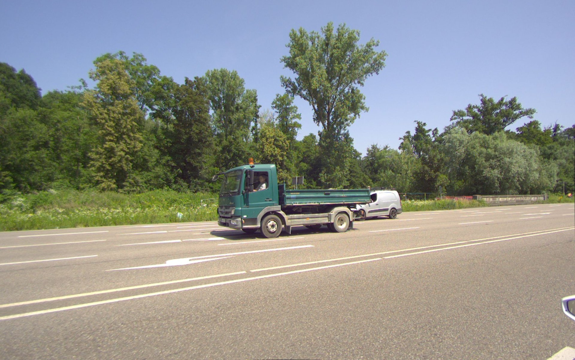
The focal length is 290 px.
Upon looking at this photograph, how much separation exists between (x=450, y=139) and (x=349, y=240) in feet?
184

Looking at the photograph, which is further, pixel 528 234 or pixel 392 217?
pixel 392 217

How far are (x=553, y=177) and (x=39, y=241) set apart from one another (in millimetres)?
82934

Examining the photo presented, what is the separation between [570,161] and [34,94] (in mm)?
109022

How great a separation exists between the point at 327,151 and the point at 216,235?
165ft

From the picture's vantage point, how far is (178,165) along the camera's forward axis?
39718 mm

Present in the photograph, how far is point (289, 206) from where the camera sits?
34.3ft

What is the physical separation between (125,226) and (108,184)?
1607cm

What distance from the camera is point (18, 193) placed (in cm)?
2383

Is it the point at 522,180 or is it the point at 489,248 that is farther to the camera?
the point at 522,180

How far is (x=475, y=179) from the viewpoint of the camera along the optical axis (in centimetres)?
5418

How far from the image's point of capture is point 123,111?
29.4 meters

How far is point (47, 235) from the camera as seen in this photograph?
1159cm

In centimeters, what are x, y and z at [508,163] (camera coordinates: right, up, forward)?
(3663, 303, 4929)

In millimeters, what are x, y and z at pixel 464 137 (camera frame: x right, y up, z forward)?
(33869, 8320, 57044)

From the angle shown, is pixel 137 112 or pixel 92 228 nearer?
pixel 92 228

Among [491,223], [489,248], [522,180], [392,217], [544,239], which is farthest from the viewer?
[522,180]

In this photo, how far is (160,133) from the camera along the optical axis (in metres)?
32.6

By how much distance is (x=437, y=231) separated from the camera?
10422mm

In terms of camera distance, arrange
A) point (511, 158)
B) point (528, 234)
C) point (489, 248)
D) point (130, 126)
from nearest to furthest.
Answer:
point (489, 248) → point (528, 234) → point (130, 126) → point (511, 158)

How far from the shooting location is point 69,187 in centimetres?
2934

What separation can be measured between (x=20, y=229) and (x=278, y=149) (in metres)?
37.3

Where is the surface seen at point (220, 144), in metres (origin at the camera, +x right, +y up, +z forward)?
(-11.30, 5.85, 48.25)
